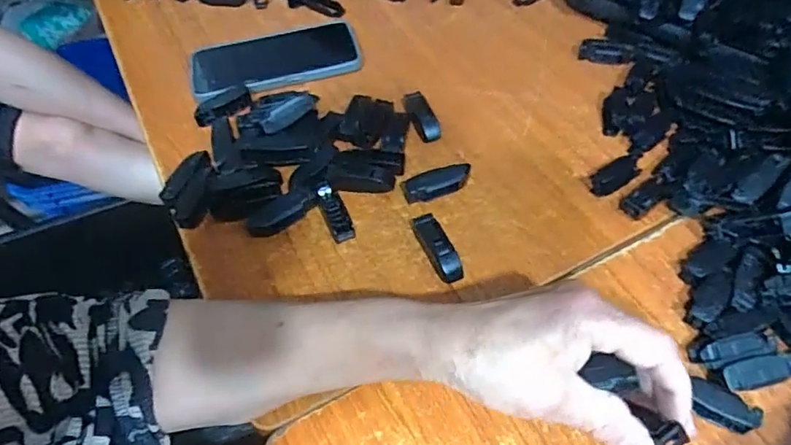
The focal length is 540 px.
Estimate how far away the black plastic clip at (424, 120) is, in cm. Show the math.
Opposite edges: (409, 93), (435, 141)
True size across the view ≈ 4.8 cm
Apparent size = √((435 − 409)² + (141 − 93)²) = 55 px
Depth = focal length × true size / apparent size = 540 × 4.8 / 55 = 47.1 cm
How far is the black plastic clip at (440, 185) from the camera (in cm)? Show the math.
Opposite edges: (403, 192), (470, 170)
True size across the view ≈ 5.6 cm
Apparent size = √((470 − 403)² + (192 − 170)²) = 71 px
Depth = focal length × true size / apparent size = 540 × 5.6 / 71 = 42.6 cm
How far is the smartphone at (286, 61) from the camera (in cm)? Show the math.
Opposite edges: (190, 78), (358, 44)
True size across the view ≈ 16.8 cm
Apparent size = √((358 − 190)² + (78 − 44)²) = 171 px
Depth = focal length × true size / apparent size = 540 × 16.8 / 171 = 53.1 cm
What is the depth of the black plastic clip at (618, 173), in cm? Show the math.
Opposite edges: (590, 190), (638, 160)
True size across the view ≈ 4.4 cm
Apparent size = √((638 − 590)² + (190 − 160)²) = 57 px
Depth = focal length × true size / apparent size = 540 × 4.4 / 57 = 41.7 cm
